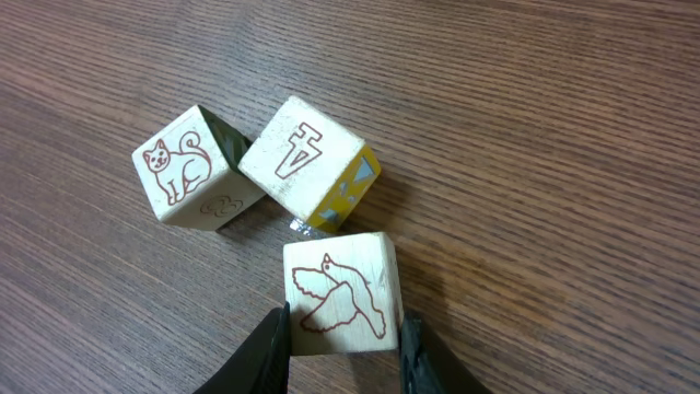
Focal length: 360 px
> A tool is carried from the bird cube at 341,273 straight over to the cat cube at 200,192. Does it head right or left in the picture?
left
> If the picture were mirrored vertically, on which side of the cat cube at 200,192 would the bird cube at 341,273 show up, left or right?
right
